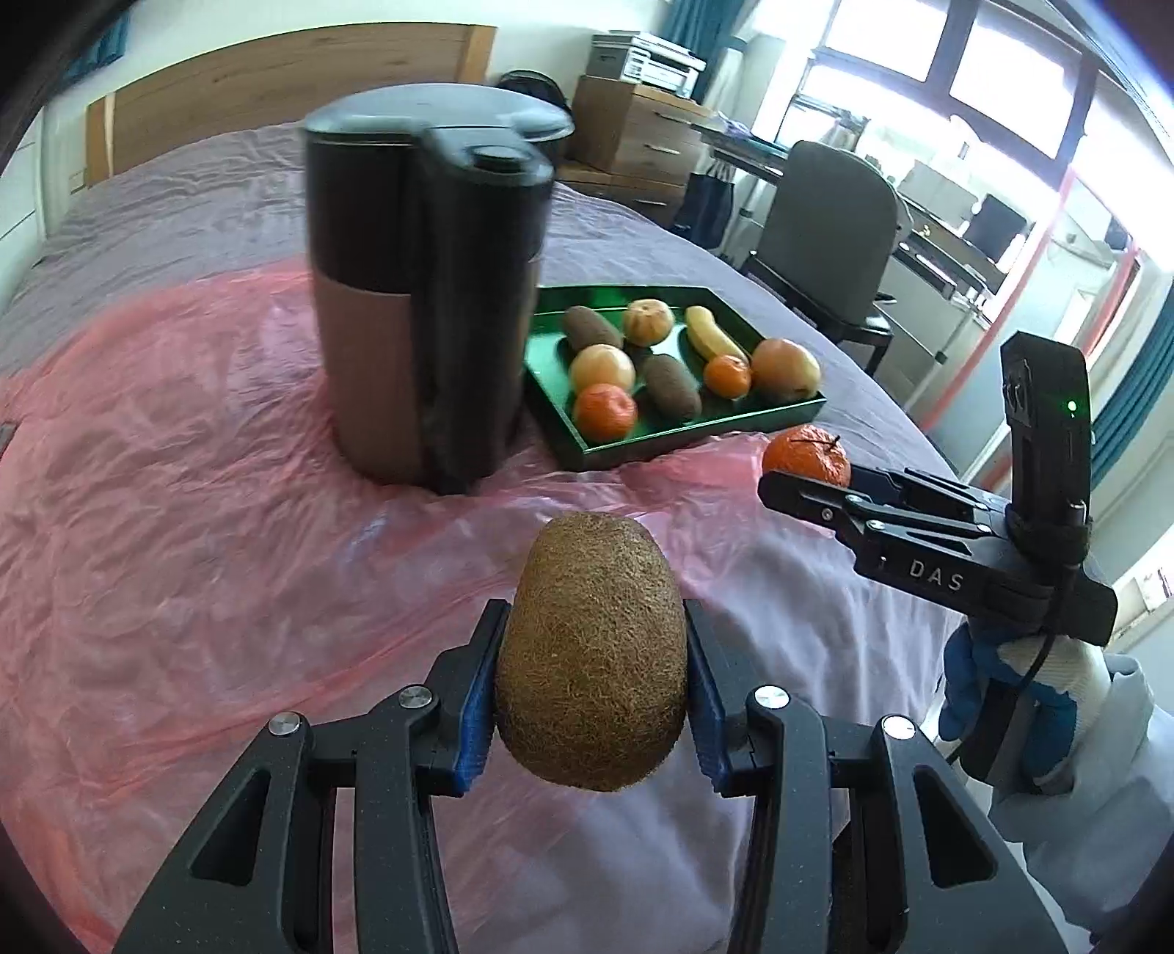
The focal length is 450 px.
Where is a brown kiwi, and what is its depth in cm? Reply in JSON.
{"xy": [593, 661], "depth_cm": 8.3}
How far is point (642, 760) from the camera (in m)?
0.079
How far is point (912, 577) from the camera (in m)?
0.121
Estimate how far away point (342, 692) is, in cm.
18.4
